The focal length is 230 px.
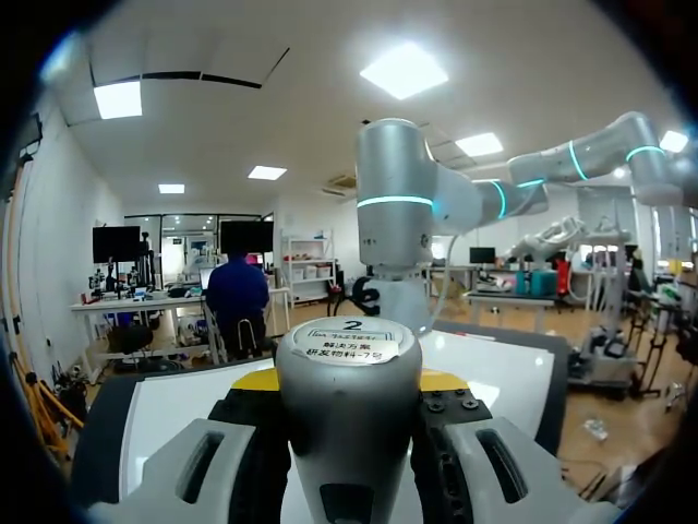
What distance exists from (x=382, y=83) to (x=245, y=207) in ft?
16.178

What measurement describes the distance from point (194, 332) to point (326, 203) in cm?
414.4

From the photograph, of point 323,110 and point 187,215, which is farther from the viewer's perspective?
point 187,215

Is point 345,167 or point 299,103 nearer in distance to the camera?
point 299,103

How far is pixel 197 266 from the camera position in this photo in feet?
8.480

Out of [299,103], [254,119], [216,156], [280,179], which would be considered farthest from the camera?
[280,179]

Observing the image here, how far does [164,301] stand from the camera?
56.67 inches

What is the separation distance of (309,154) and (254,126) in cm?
109.7

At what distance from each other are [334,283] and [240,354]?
3.852 m

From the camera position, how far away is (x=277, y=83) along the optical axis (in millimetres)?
1514

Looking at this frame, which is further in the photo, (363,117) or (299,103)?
(363,117)

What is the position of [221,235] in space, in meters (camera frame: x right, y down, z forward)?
(-1.406, -0.374, 2.141)

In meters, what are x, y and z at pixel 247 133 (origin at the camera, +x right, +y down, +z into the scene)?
(-1.358, -1.726, 2.310)

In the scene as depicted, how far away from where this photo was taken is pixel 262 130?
2.303 metres

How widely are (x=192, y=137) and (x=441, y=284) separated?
14.169 feet

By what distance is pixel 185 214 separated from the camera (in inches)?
178.31

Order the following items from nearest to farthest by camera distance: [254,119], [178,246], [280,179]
[254,119], [280,179], [178,246]

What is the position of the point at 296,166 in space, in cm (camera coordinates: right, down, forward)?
(-99.6, -176.8, 355.7)

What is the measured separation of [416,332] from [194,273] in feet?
10.415

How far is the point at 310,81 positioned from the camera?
5.084ft

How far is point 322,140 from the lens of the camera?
9.008 feet

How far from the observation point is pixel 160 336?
8.042 feet

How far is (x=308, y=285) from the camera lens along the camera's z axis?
513.1cm
